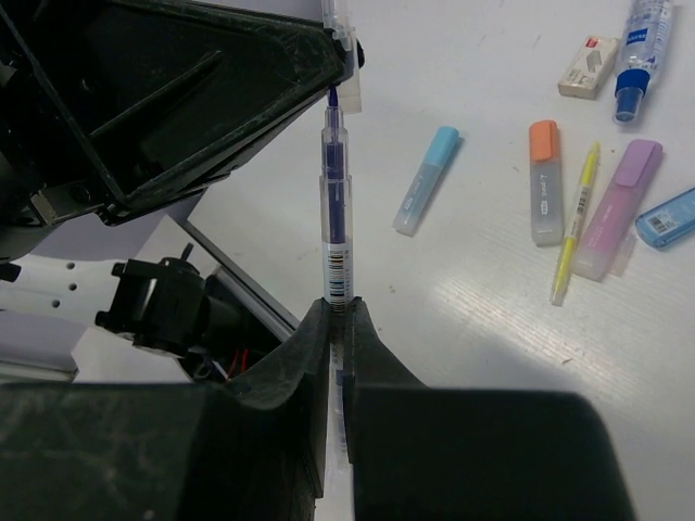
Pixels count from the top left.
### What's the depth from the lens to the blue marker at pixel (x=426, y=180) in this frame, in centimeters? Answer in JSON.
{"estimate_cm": 42.3}

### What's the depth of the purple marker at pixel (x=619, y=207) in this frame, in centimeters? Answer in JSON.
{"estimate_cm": 31.7}

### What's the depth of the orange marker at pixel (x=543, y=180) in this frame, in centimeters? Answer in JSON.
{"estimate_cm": 35.7}

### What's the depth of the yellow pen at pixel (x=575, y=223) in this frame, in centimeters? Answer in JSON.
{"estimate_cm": 33.5}

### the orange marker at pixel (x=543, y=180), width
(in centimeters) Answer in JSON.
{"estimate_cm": 2.5}

